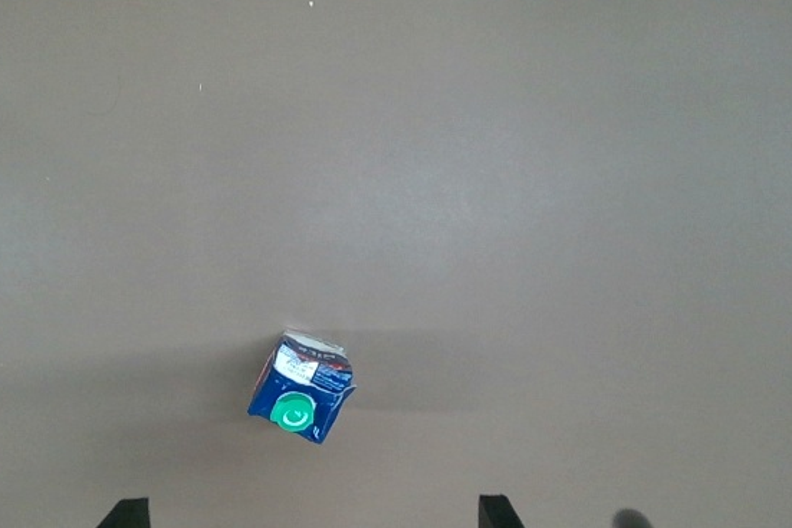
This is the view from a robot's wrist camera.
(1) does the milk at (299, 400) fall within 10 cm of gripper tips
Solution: No.
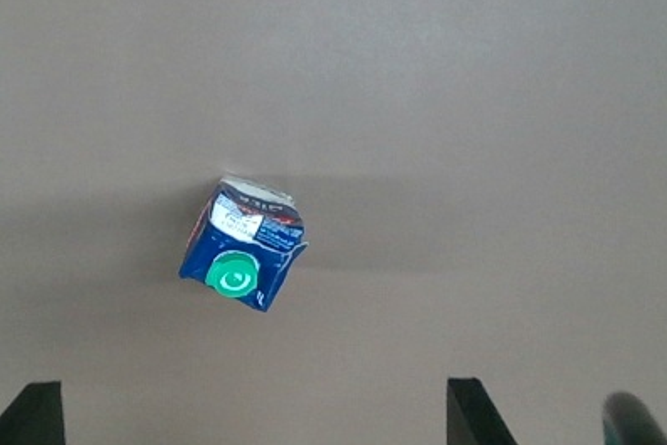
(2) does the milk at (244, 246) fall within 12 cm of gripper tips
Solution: No.
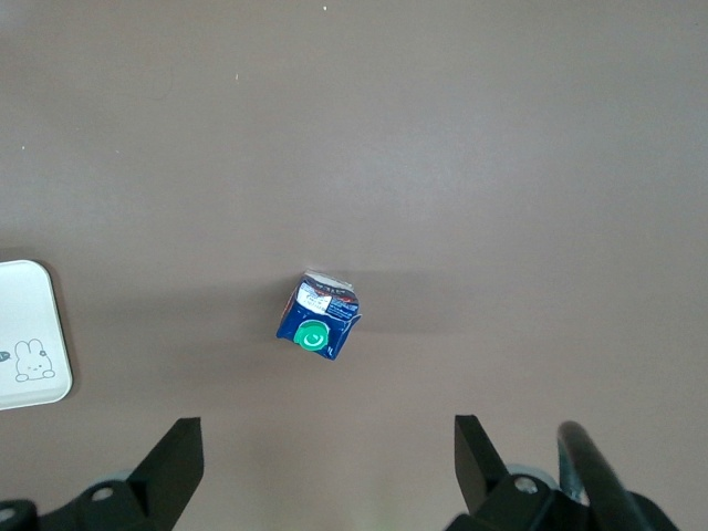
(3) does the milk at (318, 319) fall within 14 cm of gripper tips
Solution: No.
